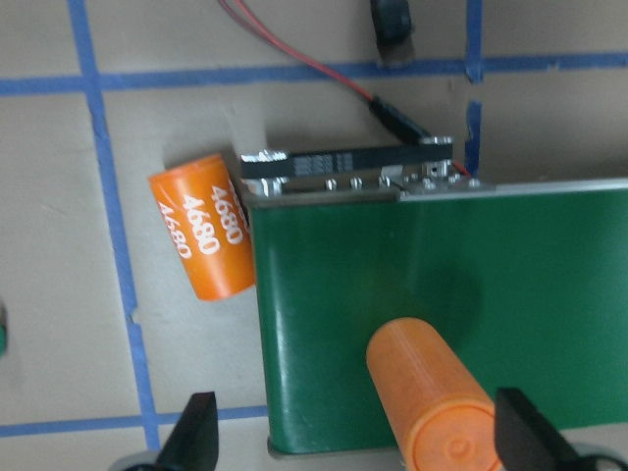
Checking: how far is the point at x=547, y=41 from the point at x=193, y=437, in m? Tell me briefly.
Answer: From the point at x=547, y=41 to the point at x=193, y=437 it is 0.309m.
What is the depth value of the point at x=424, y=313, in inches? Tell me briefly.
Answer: The camera is separated from the point at x=424, y=313 by 10.1in.
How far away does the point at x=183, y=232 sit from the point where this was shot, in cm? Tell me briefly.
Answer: The estimated depth of the point at x=183, y=232 from the camera is 27.2cm.
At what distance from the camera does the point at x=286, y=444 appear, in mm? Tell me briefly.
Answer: In this image, the depth of the point at x=286, y=444 is roughly 270mm.
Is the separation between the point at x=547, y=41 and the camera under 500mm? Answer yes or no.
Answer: Yes.
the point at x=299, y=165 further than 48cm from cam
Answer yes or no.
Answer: No.
